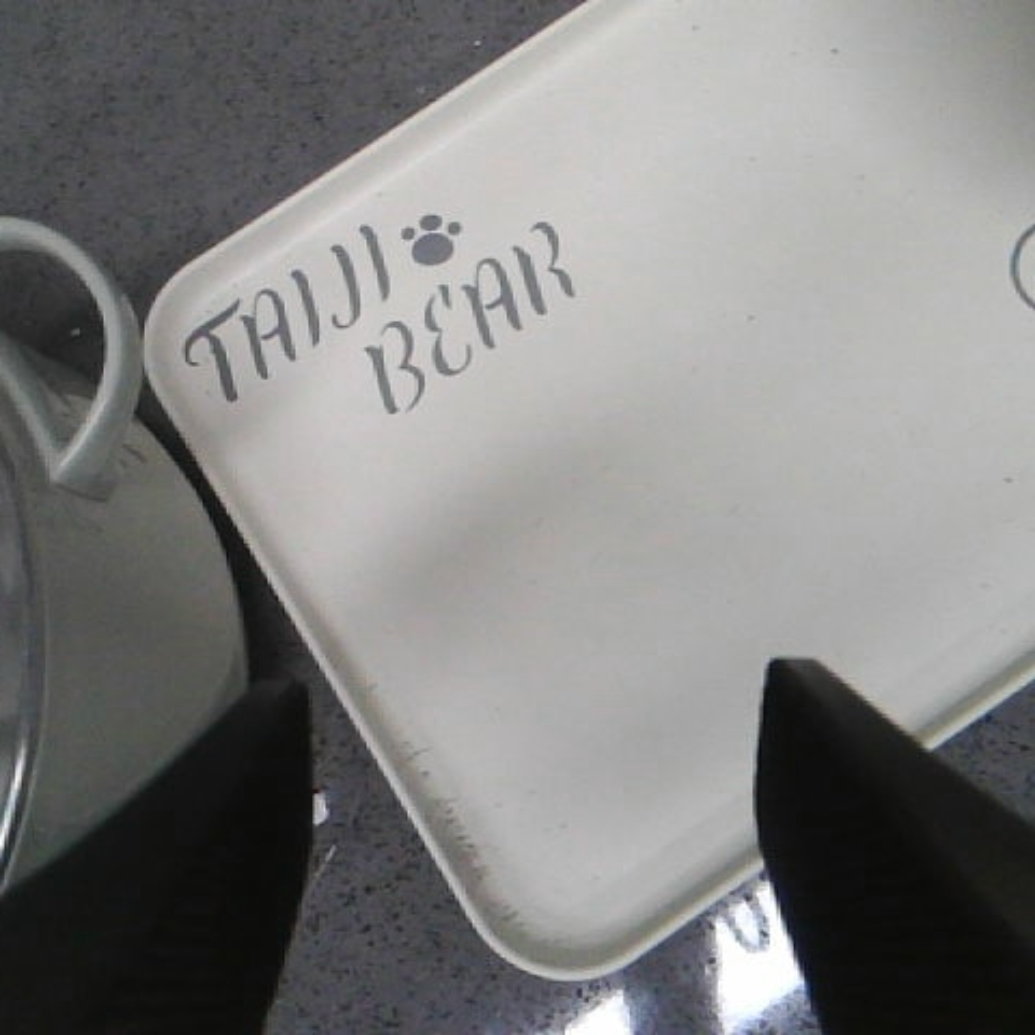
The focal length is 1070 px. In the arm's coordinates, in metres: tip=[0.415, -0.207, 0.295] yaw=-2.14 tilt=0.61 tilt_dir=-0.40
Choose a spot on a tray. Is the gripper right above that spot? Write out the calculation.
Tray: at (738, 335)
Going straight down, the gripper lands at: (593, 720)
Error right in the picture ~ 0.049 m
Error up in the picture ~ 0.125 m
Picture right, in the arm's axes = (cos(yaw), sin(yaw)) = (cos(-2.14), sin(-2.14)) = (-0.539, -0.842)
Picture up, in the arm's axes = (-sin(yaw), cos(yaw)) = (0.842, -0.539)
Move = error right * picture right + error up * picture up = 0.049 * (-0.539, -0.842) + 0.125 * (0.842, -0.539) = (0.079, -0.109) m
Target = tip + move = (0.415, -0.207) + (0.079, -0.109) = (0.494, -0.316) m
Distance to move = sqrt(0.079**2 + (-0.109)**2) = 0.135 m
Lined up (within 0.02 m)? 0.135 >= 0.02, so no
